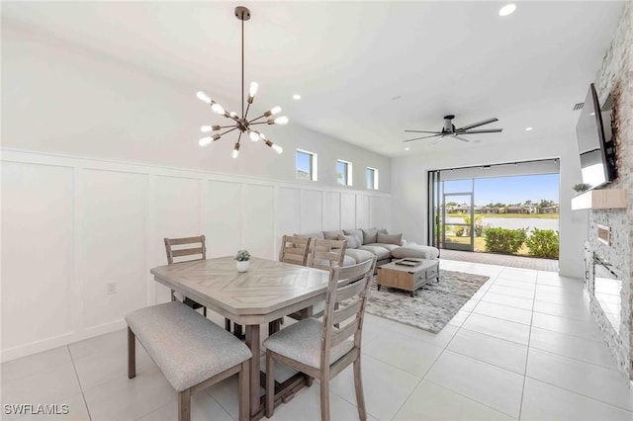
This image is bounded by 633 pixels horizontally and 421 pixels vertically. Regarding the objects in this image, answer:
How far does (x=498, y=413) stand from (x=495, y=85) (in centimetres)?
358

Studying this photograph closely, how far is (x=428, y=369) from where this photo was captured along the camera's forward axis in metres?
2.22

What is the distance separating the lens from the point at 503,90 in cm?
351

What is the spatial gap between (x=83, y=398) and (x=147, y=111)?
2856 mm

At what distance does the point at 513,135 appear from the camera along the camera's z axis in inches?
220

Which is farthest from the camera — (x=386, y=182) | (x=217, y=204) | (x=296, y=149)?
(x=386, y=182)

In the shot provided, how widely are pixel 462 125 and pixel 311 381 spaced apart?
16.2ft

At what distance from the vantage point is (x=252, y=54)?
107 inches

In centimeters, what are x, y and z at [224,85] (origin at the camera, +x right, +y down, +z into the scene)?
(-122, -165, 344)

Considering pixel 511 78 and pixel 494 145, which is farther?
pixel 494 145

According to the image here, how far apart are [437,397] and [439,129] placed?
4.67 metres

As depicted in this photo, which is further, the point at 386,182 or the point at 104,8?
the point at 386,182

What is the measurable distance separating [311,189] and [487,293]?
11.7ft

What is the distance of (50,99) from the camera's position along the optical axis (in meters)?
2.52

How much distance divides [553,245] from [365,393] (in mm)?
8463

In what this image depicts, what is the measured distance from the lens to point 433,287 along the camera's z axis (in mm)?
4438

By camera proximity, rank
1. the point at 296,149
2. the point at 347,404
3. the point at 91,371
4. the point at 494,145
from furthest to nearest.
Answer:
1. the point at 494,145
2. the point at 296,149
3. the point at 91,371
4. the point at 347,404

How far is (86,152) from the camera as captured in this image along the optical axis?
8.86ft

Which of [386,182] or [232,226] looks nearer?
[232,226]

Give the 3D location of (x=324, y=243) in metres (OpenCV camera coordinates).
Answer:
(0.09, 0.36, 2.82)

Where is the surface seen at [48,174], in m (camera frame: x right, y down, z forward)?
(-2.58, -0.35, 2.51)

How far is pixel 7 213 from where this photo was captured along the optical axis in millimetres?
2316

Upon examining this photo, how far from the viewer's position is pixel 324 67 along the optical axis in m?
2.96
